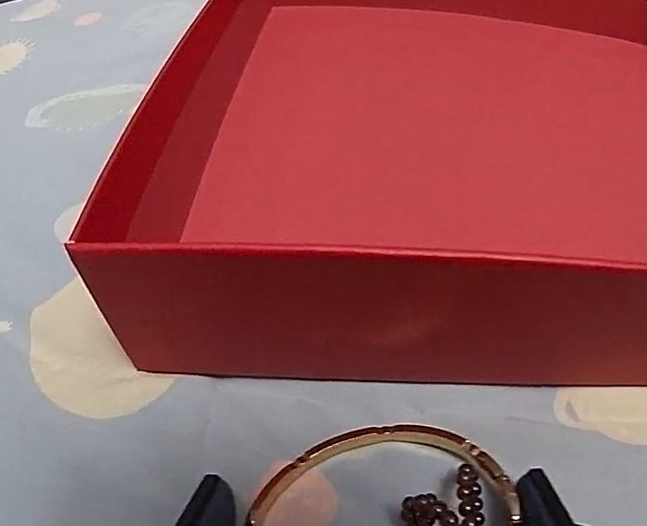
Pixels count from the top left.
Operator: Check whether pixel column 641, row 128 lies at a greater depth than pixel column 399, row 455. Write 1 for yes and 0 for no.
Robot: 1
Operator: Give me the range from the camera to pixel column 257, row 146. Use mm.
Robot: 204 mm
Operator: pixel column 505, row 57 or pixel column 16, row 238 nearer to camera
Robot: pixel column 16, row 238
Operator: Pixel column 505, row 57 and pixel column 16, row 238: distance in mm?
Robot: 233 mm
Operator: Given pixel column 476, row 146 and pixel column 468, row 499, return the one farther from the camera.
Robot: pixel column 476, row 146
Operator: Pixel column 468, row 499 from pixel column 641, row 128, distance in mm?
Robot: 192 mm
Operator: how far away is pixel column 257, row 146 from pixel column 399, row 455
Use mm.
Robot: 127 mm
